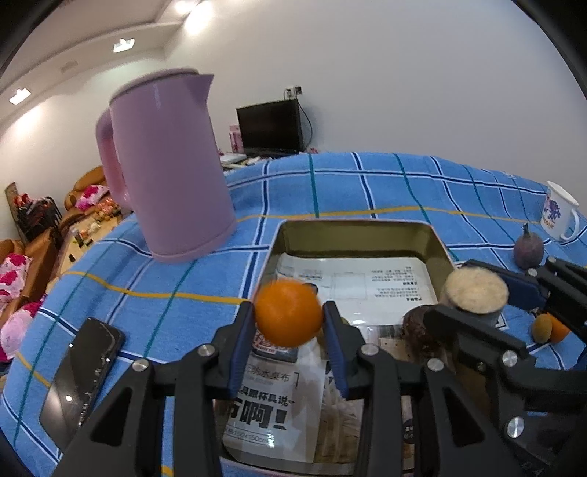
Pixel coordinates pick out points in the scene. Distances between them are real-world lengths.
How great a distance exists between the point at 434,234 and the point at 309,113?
1727 mm

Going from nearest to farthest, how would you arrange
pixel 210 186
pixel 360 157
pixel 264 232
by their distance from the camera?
1. pixel 210 186
2. pixel 264 232
3. pixel 360 157

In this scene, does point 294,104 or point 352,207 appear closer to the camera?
point 352,207

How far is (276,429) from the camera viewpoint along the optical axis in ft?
0.344

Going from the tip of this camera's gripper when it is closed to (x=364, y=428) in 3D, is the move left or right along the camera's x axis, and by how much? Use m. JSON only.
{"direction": "right", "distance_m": 0.023}

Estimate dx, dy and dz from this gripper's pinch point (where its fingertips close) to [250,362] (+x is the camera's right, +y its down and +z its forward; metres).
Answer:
(-0.025, 0.044, 0.013)

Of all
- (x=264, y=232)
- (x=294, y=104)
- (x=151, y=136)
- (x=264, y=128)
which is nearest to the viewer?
(x=151, y=136)

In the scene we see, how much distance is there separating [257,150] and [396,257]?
2042 mm

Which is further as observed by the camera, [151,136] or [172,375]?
[151,136]

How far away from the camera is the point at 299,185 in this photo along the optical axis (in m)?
0.333

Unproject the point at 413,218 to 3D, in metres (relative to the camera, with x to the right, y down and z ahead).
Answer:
(0.173, -0.045, 0.271)

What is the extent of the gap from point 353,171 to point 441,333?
0.302 m

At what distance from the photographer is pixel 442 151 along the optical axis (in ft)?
3.293

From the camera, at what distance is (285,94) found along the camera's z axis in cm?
152.3

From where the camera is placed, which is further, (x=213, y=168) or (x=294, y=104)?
(x=294, y=104)

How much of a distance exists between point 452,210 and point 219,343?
14.19 inches

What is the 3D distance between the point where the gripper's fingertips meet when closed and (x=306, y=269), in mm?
93

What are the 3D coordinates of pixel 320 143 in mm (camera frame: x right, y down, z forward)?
(263, -857, 1628)

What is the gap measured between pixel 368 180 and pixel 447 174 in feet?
0.538

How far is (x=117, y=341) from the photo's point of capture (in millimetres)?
156

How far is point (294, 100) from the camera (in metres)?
1.412

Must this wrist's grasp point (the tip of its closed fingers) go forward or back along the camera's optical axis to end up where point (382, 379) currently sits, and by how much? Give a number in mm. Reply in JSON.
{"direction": "back", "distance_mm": 70}

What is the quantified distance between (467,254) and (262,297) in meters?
0.251

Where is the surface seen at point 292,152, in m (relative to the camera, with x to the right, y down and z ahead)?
(0.047, -0.792, 1.685)

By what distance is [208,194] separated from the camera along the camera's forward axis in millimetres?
249

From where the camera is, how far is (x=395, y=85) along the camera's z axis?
3.190 ft

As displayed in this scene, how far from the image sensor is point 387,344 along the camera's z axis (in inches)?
5.70
